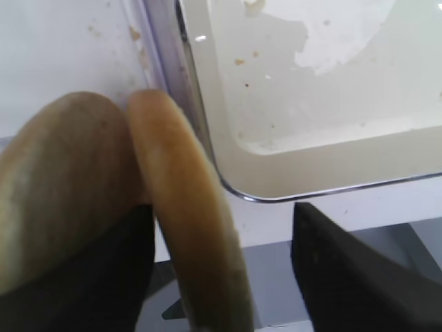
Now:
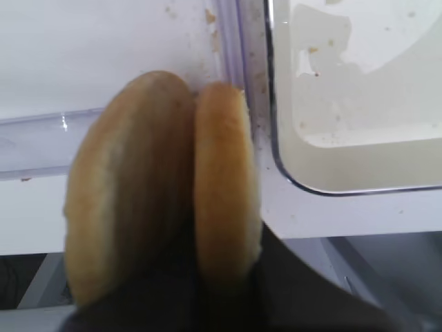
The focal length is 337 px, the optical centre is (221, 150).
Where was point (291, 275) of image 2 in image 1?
on the gripper
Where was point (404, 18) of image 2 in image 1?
[321, 26]
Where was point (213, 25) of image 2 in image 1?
[139, 42]
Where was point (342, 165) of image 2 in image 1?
[282, 171]
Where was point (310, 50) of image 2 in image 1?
[237, 62]
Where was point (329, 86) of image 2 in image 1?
[260, 95]
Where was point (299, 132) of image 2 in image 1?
[239, 142]
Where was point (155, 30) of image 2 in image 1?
[80, 51]
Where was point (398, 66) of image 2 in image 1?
[323, 72]
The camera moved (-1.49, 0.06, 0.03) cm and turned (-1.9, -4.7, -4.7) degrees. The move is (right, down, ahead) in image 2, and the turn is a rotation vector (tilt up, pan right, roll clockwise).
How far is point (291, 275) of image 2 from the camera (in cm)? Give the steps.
Same point in image 1: it moves with the camera, so can't triangulate
Estimated depth: about 7.2 cm
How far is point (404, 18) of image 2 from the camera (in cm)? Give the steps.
Same point in image 1: (321, 26)
Lens distortion: small
With the camera's turn undone = (321, 26) rotated by (1.9, 4.7, 4.7) degrees = (364, 19)
Parallax in x = 364 - 404 = -40 px
Pixels from centre = 364 - 221 = 143 px
Depth = (focal length * move right - pixels from centre * move ahead) / parallax = (337 * (-1.49) - 143 * 0.03) / (-40) = (-502.13 - 4.29) / (-40) = -506.42 / (-40) = 12.7 cm
